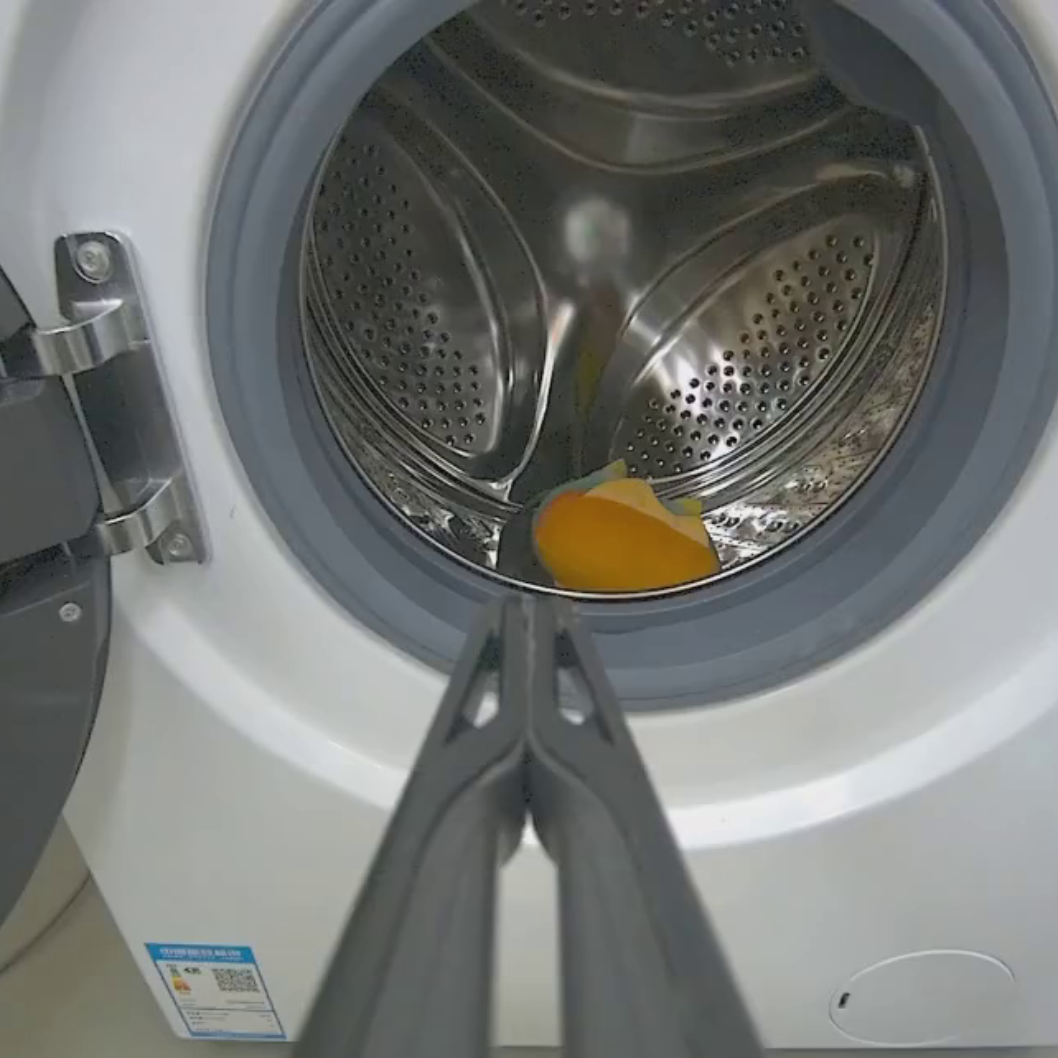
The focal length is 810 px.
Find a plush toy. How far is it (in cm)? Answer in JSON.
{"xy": [623, 539], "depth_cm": 57.8}
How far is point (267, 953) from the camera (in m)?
0.495
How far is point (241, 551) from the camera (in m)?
0.371
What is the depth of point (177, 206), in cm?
29.6
